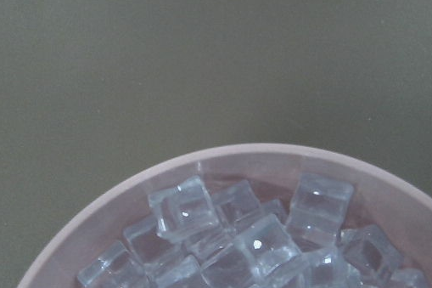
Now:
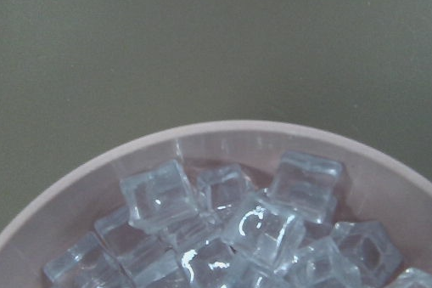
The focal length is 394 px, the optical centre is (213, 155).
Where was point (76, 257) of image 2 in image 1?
[105, 264]
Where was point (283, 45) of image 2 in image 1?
[298, 62]
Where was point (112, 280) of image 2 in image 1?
[138, 285]
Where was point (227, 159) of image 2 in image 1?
[246, 174]
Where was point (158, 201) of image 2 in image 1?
[182, 214]
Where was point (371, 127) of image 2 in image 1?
[382, 141]
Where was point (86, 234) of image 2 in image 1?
[115, 242]
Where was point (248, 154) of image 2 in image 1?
[265, 172]
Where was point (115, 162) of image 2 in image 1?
[145, 180]
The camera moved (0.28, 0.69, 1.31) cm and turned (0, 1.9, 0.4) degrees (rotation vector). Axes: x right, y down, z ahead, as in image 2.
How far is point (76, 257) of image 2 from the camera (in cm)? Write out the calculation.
Match in image 1: (105, 264)
Lens distortion: small
With the camera's turn undone = (105, 264) rotated by (0, -1.9, -0.4) degrees = (92, 266)
Parallax in x = 92 - 76 = 16 px
Pixels from centre = 92 - 213 = -121 px
Depth = (focal length × move right - pixels from centre × move ahead) / parallax = (394 × 0.28 - (-121) × 1.31) / 16 = (110.32 - (-158.51)) / 16 = 268.83 / 16 = 16.8 cm
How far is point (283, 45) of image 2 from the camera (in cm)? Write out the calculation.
Match in image 1: (298, 62)
Lens distortion: small
With the camera's turn undone = (298, 62) rotated by (0, -1.9, -0.4) degrees = (284, 62)
Parallax in y = 62 - 45 = 17 px
Pixels from centre = 62 - 155 = -93 px
Depth = (focal length × move down - pixels from centre × move ahead) / parallax = (394 × 0.69 - (-93) × 1.31) / 17 = (271.86 - (-121.83)) / 17 = 393.69 / 17 = 23.2 cm
